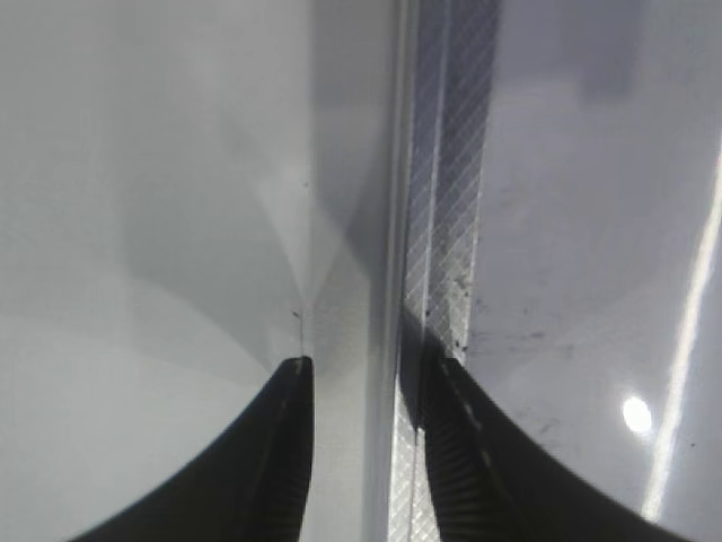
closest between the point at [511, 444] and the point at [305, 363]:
point at [511, 444]
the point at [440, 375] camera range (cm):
10.7
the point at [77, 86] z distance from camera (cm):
9.9
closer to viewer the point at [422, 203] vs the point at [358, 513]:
point at [422, 203]
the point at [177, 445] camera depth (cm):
12.8
